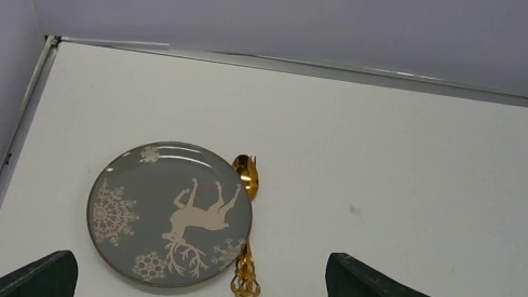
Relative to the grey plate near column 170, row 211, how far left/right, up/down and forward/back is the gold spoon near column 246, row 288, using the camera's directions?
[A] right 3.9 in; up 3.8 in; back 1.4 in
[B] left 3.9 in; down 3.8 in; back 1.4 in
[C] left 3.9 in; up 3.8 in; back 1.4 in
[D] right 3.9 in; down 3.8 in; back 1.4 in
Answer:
D
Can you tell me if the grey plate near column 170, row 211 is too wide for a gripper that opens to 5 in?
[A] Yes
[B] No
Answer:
A
